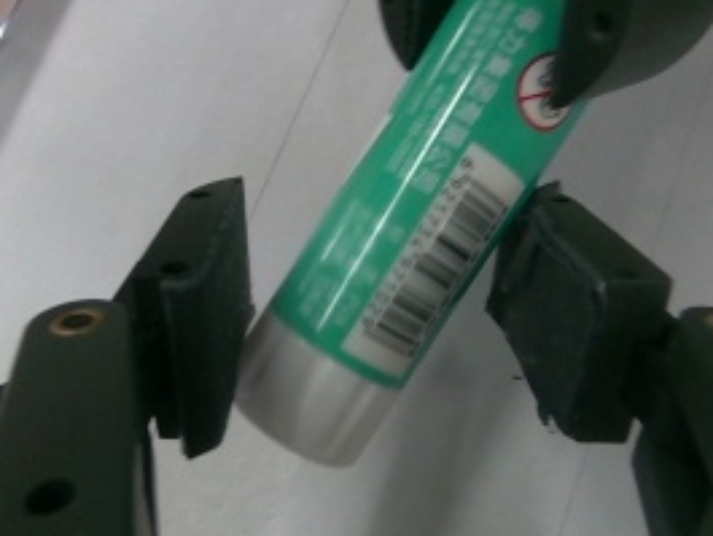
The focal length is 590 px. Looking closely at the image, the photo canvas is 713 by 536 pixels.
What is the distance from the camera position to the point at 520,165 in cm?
8.3

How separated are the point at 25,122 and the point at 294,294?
15.4 cm

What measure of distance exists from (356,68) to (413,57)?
63 millimetres

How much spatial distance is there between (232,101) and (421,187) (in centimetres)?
10.3

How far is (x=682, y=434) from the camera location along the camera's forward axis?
0.205 feet

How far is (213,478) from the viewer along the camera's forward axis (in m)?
0.135

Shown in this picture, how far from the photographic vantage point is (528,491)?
0.116 metres

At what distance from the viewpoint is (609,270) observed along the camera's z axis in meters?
0.069

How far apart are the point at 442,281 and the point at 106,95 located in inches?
5.71

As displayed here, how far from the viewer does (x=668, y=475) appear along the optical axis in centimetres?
6.4

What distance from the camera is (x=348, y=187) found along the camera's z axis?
0.085 m

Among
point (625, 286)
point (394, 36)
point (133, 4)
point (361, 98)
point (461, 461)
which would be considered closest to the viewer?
point (625, 286)

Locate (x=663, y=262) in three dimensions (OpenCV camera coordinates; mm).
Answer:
(63, -1, 122)

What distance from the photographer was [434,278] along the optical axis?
3.26 inches

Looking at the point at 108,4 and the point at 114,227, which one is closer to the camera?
the point at 114,227

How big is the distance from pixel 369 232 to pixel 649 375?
0.038 m

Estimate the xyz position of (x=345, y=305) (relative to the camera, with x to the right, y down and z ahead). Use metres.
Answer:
(-0.002, 0.005, 0.081)

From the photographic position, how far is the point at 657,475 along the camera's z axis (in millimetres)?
65

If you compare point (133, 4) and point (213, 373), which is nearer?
point (213, 373)

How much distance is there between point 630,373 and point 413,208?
0.111 feet

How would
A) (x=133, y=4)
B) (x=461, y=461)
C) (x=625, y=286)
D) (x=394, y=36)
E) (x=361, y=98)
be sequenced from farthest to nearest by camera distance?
(x=133, y=4)
(x=361, y=98)
(x=461, y=461)
(x=394, y=36)
(x=625, y=286)

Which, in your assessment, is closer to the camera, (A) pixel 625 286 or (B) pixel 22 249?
(A) pixel 625 286

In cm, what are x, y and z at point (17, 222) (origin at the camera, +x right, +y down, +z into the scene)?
(-10.6, -1.4, 17.7)
